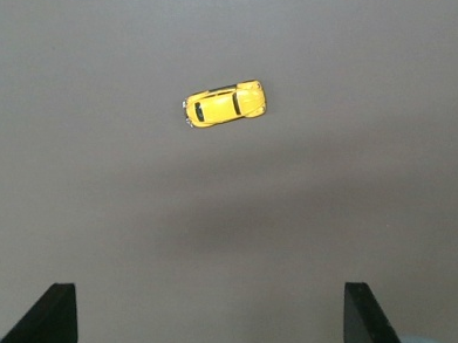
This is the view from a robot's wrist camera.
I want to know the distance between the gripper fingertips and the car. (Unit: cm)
43.8 centimeters
